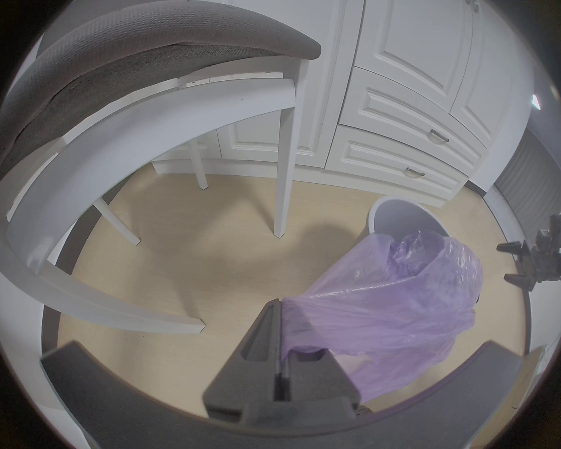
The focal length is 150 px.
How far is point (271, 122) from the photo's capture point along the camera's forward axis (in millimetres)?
428

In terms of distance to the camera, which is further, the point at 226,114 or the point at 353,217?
the point at 353,217

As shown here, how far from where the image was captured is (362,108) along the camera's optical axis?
0.35 m

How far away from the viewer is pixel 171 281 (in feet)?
1.15

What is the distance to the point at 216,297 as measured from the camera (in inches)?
13.46

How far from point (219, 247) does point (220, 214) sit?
12.7 centimetres

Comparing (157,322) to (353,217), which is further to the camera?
(353,217)

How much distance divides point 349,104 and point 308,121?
0.455 feet

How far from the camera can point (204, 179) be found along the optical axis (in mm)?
538

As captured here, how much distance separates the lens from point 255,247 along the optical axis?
0.43 metres

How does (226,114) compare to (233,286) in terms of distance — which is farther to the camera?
(233,286)

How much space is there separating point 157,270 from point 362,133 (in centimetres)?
77.3

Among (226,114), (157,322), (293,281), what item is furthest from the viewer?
(293,281)

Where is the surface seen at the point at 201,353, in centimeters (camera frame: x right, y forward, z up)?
(-18.2, 25.8, -29.7)

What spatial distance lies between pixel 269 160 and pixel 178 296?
0.53 m

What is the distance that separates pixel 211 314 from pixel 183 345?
0.11 meters

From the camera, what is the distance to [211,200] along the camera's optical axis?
0.53 meters

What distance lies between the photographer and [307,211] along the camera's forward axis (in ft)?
1.74

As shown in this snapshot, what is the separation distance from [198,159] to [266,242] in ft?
1.23

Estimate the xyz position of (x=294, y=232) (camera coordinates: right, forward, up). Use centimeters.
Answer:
(4.7, 47.4, -2.3)

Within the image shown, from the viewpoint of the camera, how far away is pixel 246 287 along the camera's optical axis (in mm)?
365

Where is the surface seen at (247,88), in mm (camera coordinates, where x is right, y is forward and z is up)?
(-30, 108, 125)

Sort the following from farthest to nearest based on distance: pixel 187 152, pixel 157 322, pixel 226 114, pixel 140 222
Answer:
1. pixel 187 152
2. pixel 140 222
3. pixel 157 322
4. pixel 226 114
